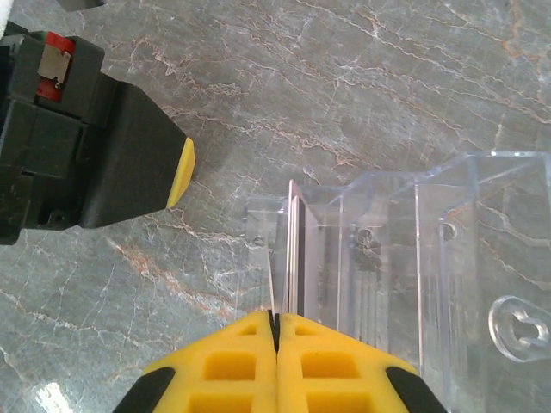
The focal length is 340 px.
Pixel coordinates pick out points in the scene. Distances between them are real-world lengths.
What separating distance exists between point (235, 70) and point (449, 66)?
138 mm

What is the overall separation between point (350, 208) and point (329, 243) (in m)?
0.02

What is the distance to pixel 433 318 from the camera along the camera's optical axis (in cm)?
17.9

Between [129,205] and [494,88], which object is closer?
[129,205]

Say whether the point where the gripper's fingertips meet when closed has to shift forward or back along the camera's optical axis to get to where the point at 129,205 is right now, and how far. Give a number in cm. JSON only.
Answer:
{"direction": "forward", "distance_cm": 4.8}

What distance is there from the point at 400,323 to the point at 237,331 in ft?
0.42

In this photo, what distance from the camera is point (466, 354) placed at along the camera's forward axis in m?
0.17

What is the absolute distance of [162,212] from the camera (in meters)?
0.20

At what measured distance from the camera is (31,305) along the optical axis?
0.19m

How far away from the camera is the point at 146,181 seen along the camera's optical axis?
0.477 ft

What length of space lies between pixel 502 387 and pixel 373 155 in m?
0.14

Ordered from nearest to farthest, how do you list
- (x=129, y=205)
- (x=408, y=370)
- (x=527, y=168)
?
1. (x=408, y=370)
2. (x=129, y=205)
3. (x=527, y=168)

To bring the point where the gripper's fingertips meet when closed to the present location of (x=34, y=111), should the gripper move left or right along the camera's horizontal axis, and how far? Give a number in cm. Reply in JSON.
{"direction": "left", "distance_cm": 6.9}

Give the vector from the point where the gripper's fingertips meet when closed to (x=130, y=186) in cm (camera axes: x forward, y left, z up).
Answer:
(4.6, 6.2, 4.2)

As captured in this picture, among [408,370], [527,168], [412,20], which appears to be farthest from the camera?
[412,20]

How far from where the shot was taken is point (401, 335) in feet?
0.58

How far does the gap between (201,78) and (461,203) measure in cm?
17.7

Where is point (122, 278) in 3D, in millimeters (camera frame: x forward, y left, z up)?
(188, 88, -42)

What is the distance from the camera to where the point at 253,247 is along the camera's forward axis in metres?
0.19

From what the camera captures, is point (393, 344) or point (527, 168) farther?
point (527, 168)

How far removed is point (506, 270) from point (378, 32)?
16.7cm

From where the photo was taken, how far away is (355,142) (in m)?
0.20

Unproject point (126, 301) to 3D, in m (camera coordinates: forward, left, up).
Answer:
(0.185, 0.084, -0.054)

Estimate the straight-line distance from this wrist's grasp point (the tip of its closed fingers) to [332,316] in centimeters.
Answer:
9.5

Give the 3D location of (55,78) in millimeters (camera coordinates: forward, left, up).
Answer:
(101, 68, 38)

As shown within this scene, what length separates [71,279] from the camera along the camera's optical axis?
18.9cm

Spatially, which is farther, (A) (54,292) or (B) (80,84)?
(A) (54,292)
